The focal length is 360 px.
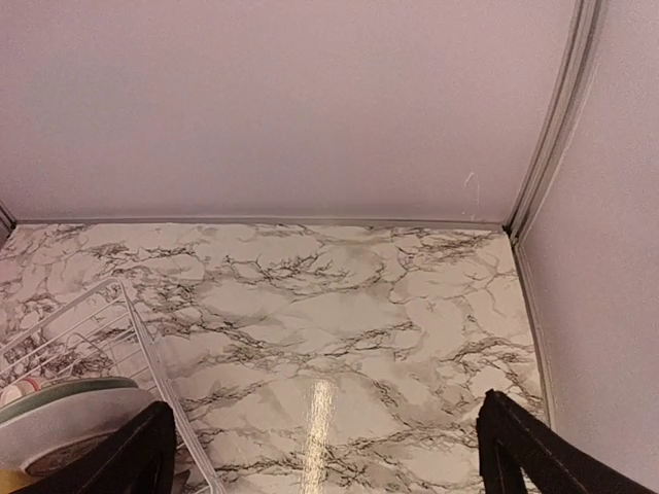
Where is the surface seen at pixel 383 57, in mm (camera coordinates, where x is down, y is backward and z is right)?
(-231, -391, 77)

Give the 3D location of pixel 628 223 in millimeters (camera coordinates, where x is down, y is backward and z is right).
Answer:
(-23, -284, 334)

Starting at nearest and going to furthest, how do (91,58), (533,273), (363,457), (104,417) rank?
(104,417)
(363,457)
(91,58)
(533,273)

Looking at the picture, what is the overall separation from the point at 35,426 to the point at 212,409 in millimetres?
235

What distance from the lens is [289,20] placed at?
36.5 centimetres

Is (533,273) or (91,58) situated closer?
(91,58)

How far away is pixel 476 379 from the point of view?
0.401 m

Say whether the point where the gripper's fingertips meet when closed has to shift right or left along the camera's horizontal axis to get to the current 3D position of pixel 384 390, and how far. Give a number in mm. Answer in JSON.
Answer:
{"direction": "right", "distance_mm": 77}

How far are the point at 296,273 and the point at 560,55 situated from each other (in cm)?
48.9

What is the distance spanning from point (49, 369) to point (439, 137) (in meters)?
0.704

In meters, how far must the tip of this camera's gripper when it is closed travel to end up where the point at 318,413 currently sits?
0.336

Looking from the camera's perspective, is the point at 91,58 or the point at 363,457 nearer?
the point at 363,457

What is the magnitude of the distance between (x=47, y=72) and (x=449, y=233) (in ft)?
2.368

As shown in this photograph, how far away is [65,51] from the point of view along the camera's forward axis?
1.269 ft

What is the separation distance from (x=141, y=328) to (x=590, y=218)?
644 mm

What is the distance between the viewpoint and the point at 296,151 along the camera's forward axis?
1.696ft

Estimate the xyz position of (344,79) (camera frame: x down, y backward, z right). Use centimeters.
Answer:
(-21.1, -42.2, 3.1)

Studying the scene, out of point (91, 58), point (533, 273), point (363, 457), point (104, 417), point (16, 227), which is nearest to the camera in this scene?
point (104, 417)

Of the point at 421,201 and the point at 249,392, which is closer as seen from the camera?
the point at 249,392

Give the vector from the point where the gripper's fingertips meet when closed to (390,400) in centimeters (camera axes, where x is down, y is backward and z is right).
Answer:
(13.7, -30.3, 8.4)

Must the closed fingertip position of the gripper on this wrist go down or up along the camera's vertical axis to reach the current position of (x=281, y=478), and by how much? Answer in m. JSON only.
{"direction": "down", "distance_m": 0.214}

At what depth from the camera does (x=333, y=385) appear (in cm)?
41.6

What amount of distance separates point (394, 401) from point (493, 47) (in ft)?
1.484

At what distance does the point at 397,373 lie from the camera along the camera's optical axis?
41.9cm

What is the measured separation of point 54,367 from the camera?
438 millimetres

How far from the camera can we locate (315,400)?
15.91 inches

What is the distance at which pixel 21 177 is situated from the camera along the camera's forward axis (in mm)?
591
